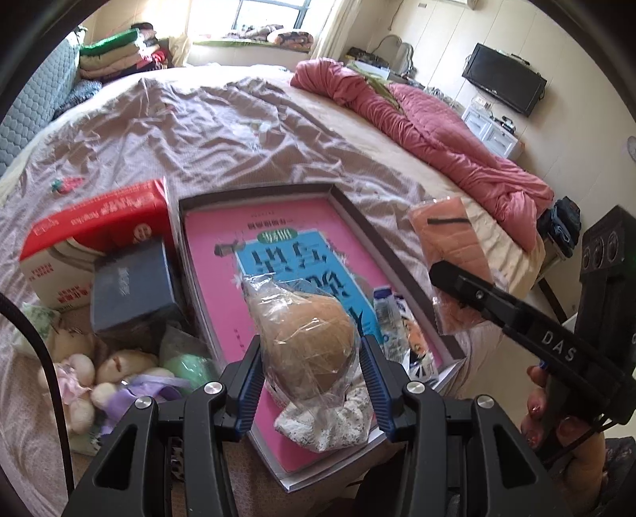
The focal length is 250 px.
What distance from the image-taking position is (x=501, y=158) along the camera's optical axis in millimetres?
809

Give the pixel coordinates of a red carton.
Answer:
(99, 214)

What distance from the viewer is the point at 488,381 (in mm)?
830

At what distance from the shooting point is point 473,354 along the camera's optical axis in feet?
0.923

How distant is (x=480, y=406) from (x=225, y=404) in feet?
0.286

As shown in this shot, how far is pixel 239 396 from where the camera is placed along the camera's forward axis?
0.073 metres

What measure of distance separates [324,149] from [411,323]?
15.68 inches

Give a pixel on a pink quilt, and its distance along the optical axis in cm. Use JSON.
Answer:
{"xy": [437, 131], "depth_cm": 65.7}

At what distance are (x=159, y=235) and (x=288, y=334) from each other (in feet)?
0.529

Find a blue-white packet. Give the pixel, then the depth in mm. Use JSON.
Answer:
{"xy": [388, 310], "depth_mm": 241}

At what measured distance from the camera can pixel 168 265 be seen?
0.167m

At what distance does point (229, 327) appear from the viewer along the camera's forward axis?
203mm

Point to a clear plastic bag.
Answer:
(314, 338)

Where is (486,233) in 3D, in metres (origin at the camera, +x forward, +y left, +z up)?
(0.507, -0.439, 0.115)

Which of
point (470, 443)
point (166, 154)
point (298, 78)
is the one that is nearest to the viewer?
point (470, 443)

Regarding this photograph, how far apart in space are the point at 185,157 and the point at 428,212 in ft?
1.332

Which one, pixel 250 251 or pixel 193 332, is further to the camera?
pixel 250 251

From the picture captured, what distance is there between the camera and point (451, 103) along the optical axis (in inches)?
66.63

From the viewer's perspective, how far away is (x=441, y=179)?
24.49 inches

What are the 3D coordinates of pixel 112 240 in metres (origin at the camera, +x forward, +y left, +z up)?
(0.152, 0.172, 0.032)

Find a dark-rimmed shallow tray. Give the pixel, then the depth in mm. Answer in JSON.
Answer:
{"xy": [349, 206], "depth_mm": 329}

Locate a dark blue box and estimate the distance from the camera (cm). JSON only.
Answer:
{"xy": [131, 286], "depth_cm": 14.3}
